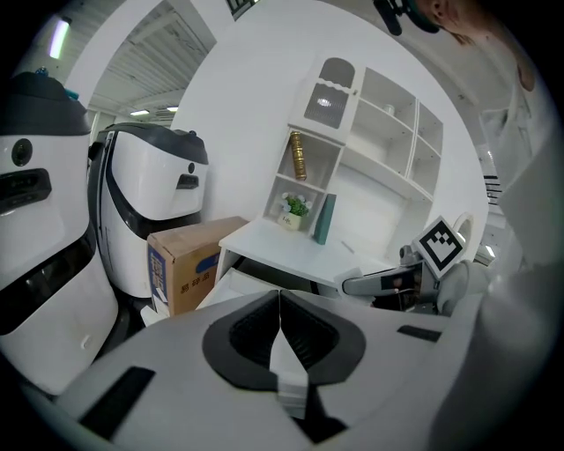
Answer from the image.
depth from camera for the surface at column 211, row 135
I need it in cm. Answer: 82.9
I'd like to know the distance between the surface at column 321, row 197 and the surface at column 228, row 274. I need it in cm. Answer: 53.0
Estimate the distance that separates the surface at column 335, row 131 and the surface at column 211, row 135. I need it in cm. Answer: 87.8
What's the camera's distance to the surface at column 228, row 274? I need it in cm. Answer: 40.2
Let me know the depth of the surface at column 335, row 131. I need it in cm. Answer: 53.3
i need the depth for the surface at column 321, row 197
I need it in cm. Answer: 63.4
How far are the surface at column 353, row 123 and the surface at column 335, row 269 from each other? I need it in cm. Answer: 96.1
